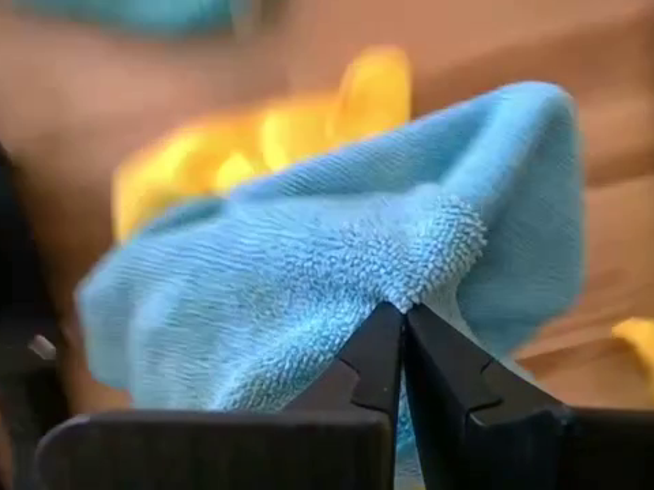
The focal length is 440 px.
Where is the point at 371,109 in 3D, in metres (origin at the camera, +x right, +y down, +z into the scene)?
(0.023, -0.070, 0.228)

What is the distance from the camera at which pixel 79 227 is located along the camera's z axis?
0.261m

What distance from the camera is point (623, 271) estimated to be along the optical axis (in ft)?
0.802

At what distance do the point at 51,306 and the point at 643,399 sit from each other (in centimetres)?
35.4

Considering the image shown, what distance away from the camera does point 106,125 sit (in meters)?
0.254

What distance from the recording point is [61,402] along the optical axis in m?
0.268

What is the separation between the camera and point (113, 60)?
0.817 feet

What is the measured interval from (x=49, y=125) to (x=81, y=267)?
0.262 ft

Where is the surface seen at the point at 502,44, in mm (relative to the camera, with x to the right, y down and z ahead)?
(96, -110, 234)

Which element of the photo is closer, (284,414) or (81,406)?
(284,414)

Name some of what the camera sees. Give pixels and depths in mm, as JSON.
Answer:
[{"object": "teal towel", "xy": [418, 272], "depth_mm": 102}, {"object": "yellow towel", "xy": [245, 143], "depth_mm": 230}]

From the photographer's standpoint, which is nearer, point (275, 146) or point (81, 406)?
point (275, 146)

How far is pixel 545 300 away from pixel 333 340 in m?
0.073

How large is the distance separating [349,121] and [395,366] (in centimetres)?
17.7

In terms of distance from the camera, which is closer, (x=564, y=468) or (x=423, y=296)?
(x=564, y=468)

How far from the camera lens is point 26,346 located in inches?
9.88

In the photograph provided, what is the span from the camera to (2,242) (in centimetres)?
25.0

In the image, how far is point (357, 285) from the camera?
10.6cm
